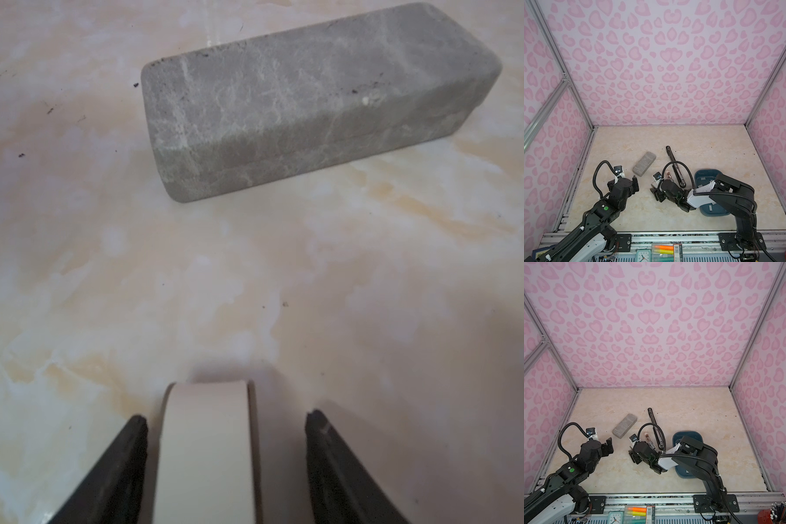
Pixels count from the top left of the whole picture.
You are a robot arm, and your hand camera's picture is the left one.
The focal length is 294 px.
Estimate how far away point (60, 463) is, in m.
0.100
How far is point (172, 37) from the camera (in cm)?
22.9
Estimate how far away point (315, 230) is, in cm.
13.6
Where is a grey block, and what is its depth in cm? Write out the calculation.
Pixel: (319, 90)
Edge pixels: (149, 136), (495, 54)
Apparent size = √((495 - 149)² + (136 - 54)²) = 356 px
Physical size ≈ 15.7 cm
Depth = focal length × physical size / apparent size = 294 × 15.7 / 356 = 13.0 cm
